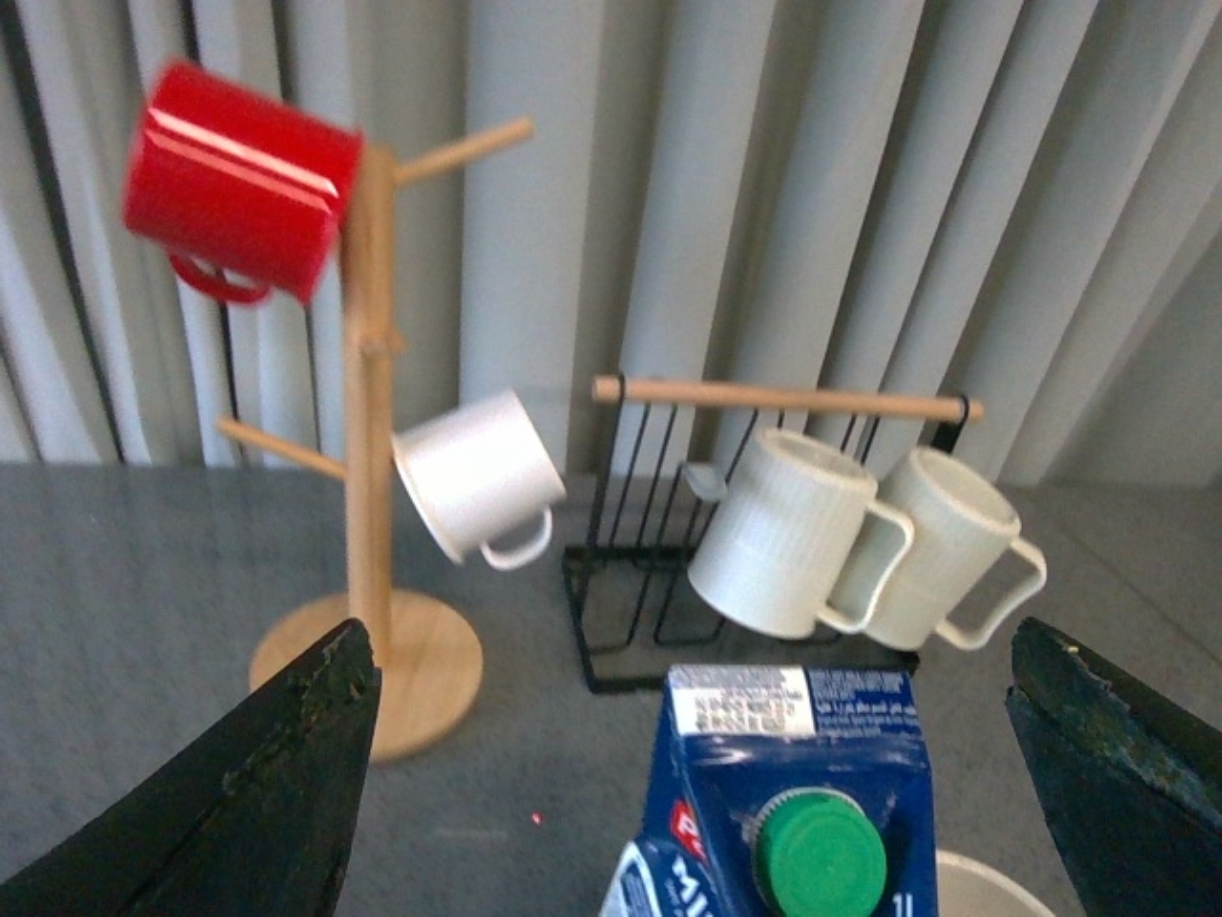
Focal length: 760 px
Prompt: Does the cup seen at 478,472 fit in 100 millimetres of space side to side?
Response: yes

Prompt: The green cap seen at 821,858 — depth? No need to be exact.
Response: 180 millimetres

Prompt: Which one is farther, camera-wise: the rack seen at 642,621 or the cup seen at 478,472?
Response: the rack

